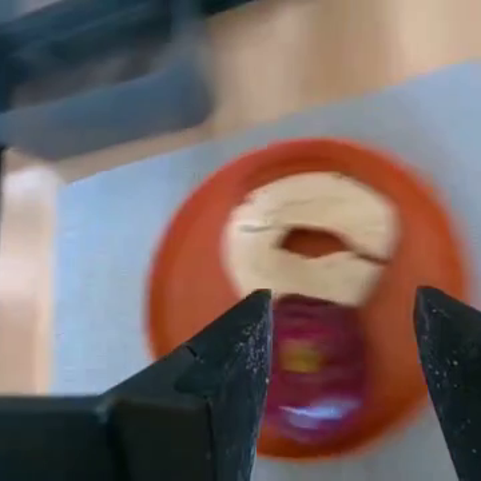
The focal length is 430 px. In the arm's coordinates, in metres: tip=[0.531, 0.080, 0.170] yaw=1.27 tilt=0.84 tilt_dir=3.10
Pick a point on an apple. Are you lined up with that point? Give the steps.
Apple: pixel (315, 364)
Going straight down, the gripper lands at: (389, 385)
Gap right in the image ≈ -0.027 m
Gap up in the image ≈ 0.002 m
Image right, in the arm's axes = (cos(yaw), sin(yaw)) = (cos(1.27), sin(1.27)) = (0.296, 0.955)
Image up, in the arm's axes = (-sin(yaw), cos(yaw)) = (-0.955, 0.296)
Move = gap right × image right + gap up × image up = -0.027 × (0.296, 0.955) + 0.002 × (-0.955, 0.296) = (-0.010, -0.025) m
Goal = tip + move = (0.531, 0.080) + (-0.010, -0.025) = (0.521, 0.055) m
Length of the move = √((-0.010)² + (-0.025)²) = 0.027 m
Lined up (within 0.02 m)? 0.027 ≥ 0.02, so no
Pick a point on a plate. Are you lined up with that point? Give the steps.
Plate: pixel (181, 254)
Going straight down, the gripper lands at: (389, 385)
Gap right in the image ≈ -0.134 m
Gap up in the image ≈ 0.088 m
Image right, in the arm's axes = (cos(yaw), sin(yaw)) = (cos(1.27), sin(1.27)) = (0.296, 0.955)
Image up, in the arm's axes = (-sin(yaw), cos(yaw)) = (-0.955, 0.296)
Move = gap right × image right + gap up × image up = -0.134 × (0.296, 0.955) + 0.088 × (-0.955, 0.296) = (-0.124, -0.102) m
Goal = tip + move = (0.531, 0.080) + (-0.124, -0.102) = (0.407, -0.022) m
Length of the move = √((-0.124)² + (-0.102)²) = 0.161 m
Lined up (within 0.02 m)? 0.161 ≥ 0.02, so no
